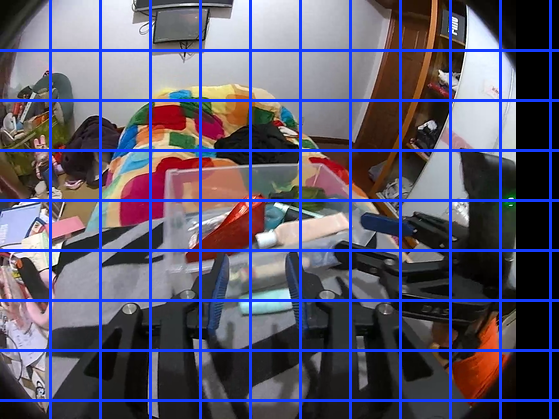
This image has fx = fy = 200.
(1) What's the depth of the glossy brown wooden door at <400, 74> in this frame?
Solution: 51.2 inches
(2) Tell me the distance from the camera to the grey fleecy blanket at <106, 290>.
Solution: 6.5 inches
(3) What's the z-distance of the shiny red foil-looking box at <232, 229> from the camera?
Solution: 8.7 inches
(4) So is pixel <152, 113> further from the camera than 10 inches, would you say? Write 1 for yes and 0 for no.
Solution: 1
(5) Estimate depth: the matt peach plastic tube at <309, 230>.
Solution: 10.4 inches
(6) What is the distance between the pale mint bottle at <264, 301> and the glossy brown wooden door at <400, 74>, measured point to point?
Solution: 93.2 inches
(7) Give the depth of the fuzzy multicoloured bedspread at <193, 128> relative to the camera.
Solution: 27.0 inches
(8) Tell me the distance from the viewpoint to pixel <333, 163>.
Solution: 29.0 inches
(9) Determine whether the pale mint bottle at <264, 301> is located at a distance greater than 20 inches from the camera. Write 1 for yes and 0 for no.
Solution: 0
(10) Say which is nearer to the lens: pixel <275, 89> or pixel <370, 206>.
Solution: pixel <370, 206>
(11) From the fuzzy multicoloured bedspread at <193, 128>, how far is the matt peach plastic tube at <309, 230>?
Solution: 24.5 inches
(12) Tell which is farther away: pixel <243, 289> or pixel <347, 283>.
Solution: pixel <347, 283>
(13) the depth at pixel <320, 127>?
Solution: 82.4 inches
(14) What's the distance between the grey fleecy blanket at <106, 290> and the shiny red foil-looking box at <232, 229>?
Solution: 6.8 inches
